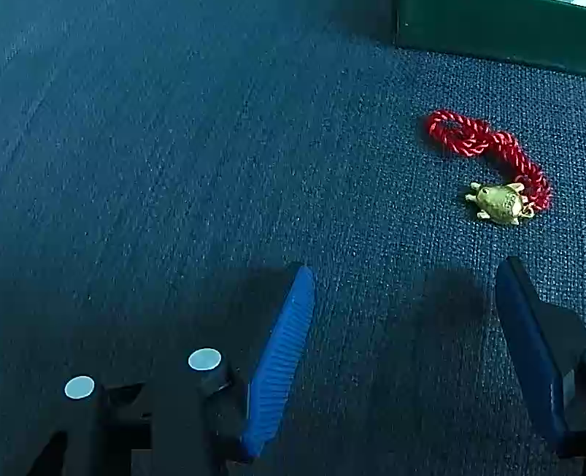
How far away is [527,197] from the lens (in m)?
0.13

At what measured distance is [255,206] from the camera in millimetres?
151

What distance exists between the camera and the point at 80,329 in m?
0.14

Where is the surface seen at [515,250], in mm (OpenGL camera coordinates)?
(69, -6, -127)

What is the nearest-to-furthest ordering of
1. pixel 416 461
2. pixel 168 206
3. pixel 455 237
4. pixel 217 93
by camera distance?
pixel 416 461, pixel 455 237, pixel 168 206, pixel 217 93

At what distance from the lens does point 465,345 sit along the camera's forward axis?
0.391 feet

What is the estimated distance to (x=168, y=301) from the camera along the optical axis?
0.14 meters

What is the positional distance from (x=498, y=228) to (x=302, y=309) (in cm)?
6.8

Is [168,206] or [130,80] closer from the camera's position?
[168,206]

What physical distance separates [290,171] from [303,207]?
0.60 inches

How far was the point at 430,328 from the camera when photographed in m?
0.12

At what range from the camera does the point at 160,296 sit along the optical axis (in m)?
0.14

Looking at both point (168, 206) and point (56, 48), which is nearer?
point (168, 206)

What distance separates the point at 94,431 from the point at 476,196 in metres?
0.12

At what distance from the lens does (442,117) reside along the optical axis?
0.15 meters

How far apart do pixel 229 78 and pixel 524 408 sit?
16.4cm

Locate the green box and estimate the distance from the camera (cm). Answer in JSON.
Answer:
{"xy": [546, 30], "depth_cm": 13.6}

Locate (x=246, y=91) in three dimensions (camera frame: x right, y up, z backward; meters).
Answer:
(-0.021, 0.058, -0.175)
